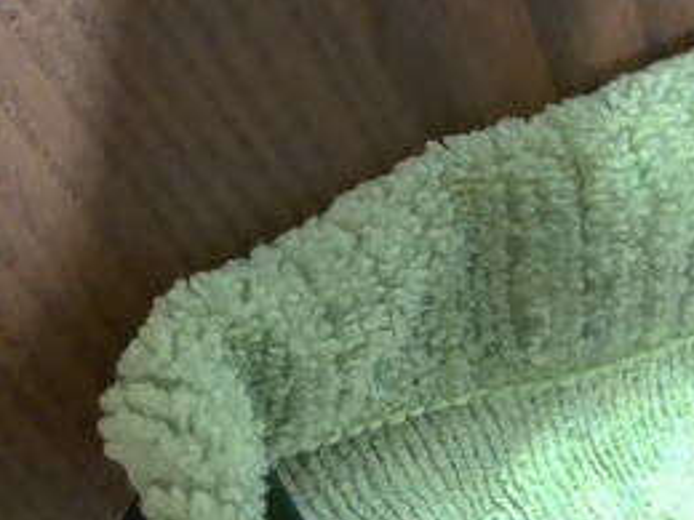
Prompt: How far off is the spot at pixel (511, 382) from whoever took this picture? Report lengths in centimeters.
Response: 11.9 centimeters

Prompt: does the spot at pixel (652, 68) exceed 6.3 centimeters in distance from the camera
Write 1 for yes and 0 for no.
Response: 1

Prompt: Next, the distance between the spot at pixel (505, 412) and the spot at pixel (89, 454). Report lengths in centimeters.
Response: 5.6 centimeters

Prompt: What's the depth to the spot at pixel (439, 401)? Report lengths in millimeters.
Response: 114 millimeters

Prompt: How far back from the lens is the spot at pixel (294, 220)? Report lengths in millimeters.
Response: 100 millimeters

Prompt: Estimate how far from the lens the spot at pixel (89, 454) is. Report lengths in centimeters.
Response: 9.5 centimeters

